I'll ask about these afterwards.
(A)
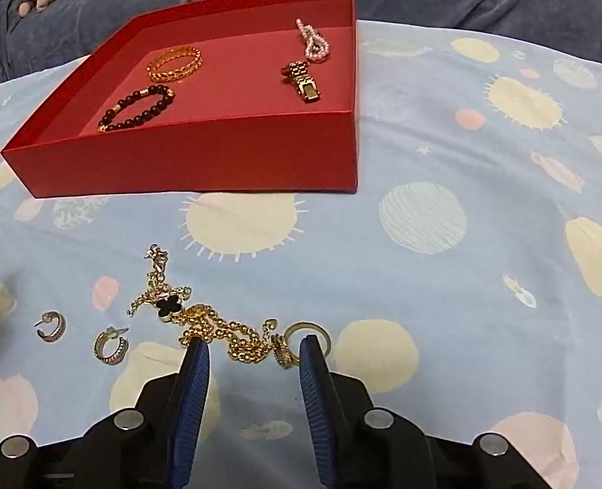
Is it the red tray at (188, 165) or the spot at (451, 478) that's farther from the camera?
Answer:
The red tray at (188, 165)
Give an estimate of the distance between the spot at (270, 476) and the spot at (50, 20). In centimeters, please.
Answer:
120.8 centimeters
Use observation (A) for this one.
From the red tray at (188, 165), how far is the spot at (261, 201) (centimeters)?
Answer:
4.5 centimeters
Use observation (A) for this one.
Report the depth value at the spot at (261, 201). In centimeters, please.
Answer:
21.0 centimeters
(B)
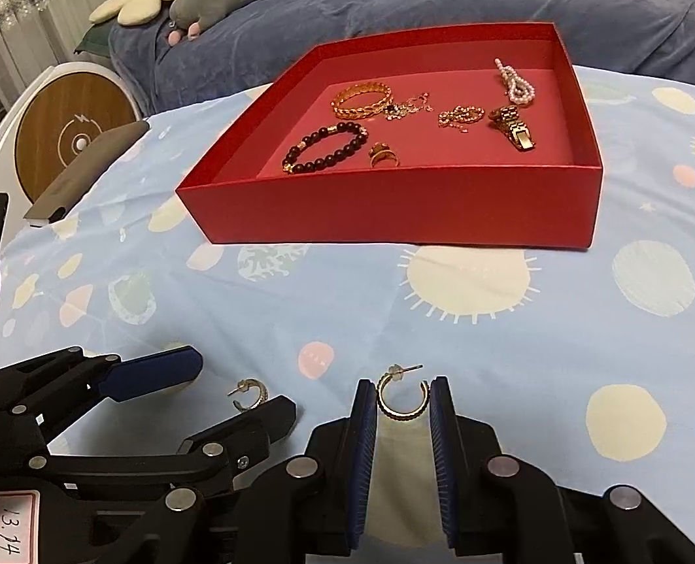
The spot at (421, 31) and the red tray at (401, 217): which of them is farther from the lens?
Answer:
The spot at (421, 31)
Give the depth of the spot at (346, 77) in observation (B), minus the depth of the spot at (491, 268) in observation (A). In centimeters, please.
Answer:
21.5 centimeters
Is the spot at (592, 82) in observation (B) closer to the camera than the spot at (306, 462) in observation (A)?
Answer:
No
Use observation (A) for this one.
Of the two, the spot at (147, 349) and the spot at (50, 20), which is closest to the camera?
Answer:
The spot at (147, 349)
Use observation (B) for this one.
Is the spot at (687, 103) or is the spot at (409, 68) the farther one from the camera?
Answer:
The spot at (409, 68)
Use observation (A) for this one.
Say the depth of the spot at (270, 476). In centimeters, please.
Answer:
12.4 centimeters
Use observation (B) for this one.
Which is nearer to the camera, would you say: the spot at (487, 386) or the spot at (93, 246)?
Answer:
The spot at (487, 386)
